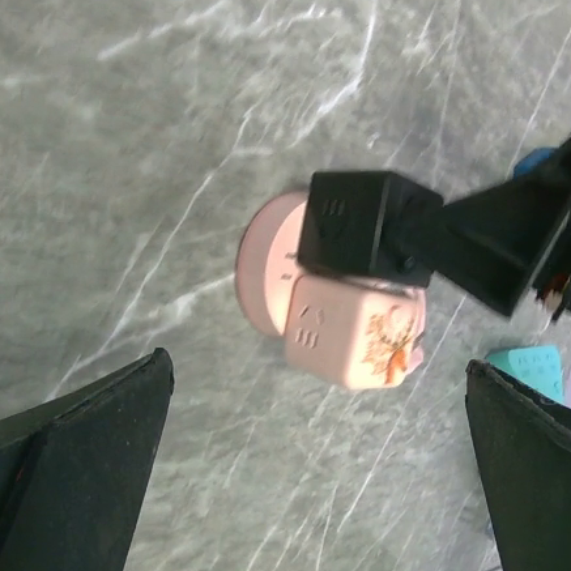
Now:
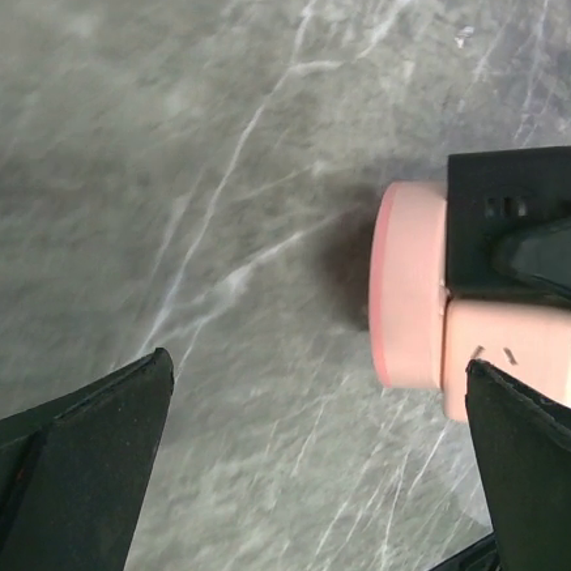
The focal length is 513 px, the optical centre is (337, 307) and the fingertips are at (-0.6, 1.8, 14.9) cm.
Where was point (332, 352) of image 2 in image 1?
[263, 377]
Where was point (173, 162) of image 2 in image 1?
[140, 208]
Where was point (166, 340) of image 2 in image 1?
[123, 343]
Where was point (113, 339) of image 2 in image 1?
[81, 336]
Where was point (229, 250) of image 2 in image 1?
[179, 279]
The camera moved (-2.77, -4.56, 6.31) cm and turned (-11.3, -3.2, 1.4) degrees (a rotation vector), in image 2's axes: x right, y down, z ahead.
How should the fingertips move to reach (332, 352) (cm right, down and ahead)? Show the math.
Match in image 1: (263, 377)
Lens distortion: small
With the camera's turn undone = (263, 377) rotated by (11.3, 3.2, -1.4) degrees = (293, 277)
Disparity in y = 277 - 352 = -75 px
Pixels from centre = 277 - 307 = -30 px
Depth = (focal length * move down - pixels from centre * move ahead) / disparity = (513 * (-4.56) - (-30) * 6.31) / (-75) = (-2339.28 - (-189.3)) / (-75) = -2149.98 / (-75) = 28.7 cm
Right of the camera = (x - centre x) * depth / focal length = (332 - 337) * 28.7 / 513 = -0.3 cm
Down from the camera = (y - centre y) * depth / focal length = (352 - 307) * 28.7 / 513 = 2.5 cm
Offset = (right, down, depth) - fingertips = (-0.3, 2.5, 28.7) - (-0.6, 1.8, 14.9) = (0.3, 0.7, 13.8) cm
Would the fingertips close on that exact spot? no
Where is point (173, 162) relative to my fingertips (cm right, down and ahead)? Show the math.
Match in image 1: (140, 208)
Lens distortion: small
With the camera's turn undone = (140, 208) rotated by (11.3, 3.2, -1.4) degrees = (158, 106)
Disparity in y = 106 - 162 = -56 px
Pixels from centre = 106 - 307 = -201 px
Depth = (focal length * move down - pixels from centre * move ahead) / disparity = (513 * (-4.56) - (-201) * 6.31) / (-56) = (-2339.28 - (-1268.31)) / (-56) = -1070.97 / (-56) = 19.1 cm
Right of the camera = (x - centre x) * depth / focal length = (173 - 337) * 19.1 / 513 = -6.1 cm
Down from the camera = (y - centre y) * depth / focal length = (162 - 307) * 19.1 / 513 = -5.4 cm
Offset = (right, down, depth) - fingertips = (-6.1, -5.4, 19.1) - (-0.6, 1.8, 14.9) = (-5.5, -7.2, 4.2) cm
Would the fingertips close on that exact spot? no
